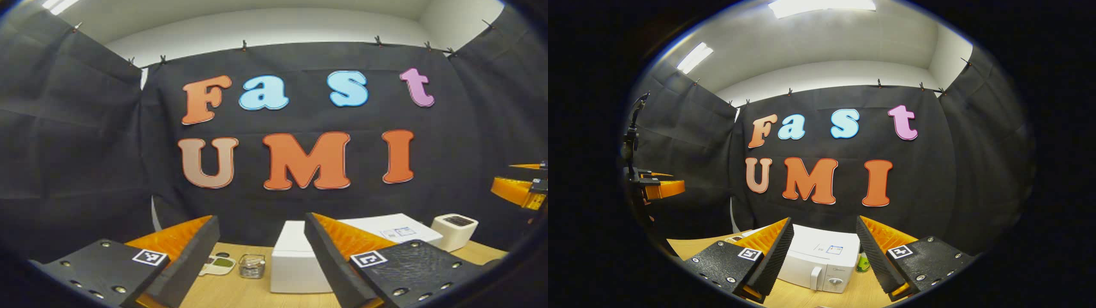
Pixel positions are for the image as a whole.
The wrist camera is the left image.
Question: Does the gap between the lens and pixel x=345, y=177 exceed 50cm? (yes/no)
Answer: yes

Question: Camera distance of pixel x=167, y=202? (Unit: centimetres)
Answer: 99

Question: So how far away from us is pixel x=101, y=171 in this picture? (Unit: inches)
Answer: 29

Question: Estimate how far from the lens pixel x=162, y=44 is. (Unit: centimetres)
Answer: 142

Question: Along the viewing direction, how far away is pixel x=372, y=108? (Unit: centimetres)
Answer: 87

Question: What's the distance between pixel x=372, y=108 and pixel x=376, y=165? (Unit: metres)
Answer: 0.30

